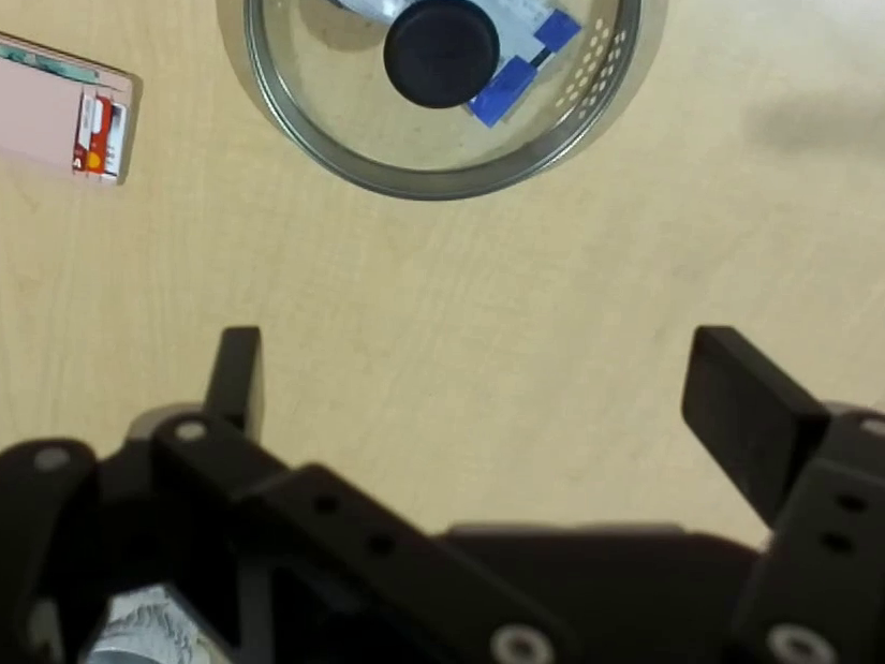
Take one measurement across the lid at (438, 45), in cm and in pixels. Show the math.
Physical size ≈ 21.0 cm
Edges: (248, 45), (633, 45)
Size in the image = 633 − 248 = 385 px
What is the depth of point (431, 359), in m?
0.571
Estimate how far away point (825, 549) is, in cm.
8.6
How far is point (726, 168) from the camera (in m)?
0.473
